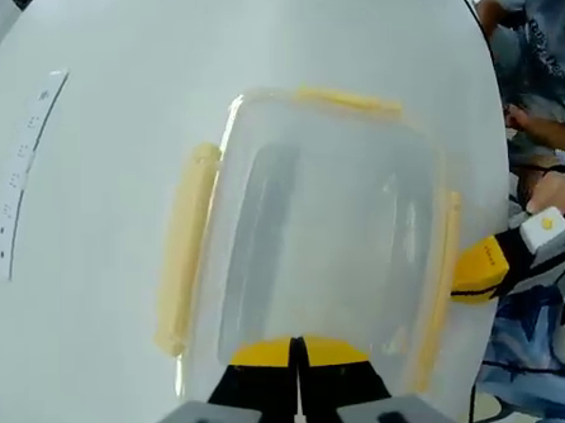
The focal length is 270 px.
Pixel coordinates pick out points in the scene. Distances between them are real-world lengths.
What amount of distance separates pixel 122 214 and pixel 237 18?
24.3 centimetres

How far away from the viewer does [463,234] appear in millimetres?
201

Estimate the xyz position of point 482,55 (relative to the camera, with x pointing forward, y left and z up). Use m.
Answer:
(0.232, -0.260, 0.208)

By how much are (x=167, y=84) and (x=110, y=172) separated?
0.105 metres

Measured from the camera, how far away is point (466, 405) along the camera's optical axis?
0.567 ft

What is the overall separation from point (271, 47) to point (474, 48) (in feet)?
0.875

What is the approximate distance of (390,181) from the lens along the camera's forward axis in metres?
0.210

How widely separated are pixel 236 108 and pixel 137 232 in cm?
14.0

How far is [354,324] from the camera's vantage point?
0.634ft

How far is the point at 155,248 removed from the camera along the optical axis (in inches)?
8.14

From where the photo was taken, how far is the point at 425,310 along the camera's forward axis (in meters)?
0.193

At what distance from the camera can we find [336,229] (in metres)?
0.205

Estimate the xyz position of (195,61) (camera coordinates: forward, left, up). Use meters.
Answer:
(0.235, 0.091, 0.155)

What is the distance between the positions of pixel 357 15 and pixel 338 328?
1.072 feet

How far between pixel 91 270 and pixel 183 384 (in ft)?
0.445

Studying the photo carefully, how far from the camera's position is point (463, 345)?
18.5 centimetres

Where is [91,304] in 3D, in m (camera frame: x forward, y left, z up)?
(0.200, 0.187, -0.090)

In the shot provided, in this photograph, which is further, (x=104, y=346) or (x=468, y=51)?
(x=468, y=51)

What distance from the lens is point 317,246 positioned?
0.204 metres

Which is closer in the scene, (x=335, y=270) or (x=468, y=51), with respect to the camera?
(x=335, y=270)

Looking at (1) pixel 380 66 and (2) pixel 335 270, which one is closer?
(2) pixel 335 270
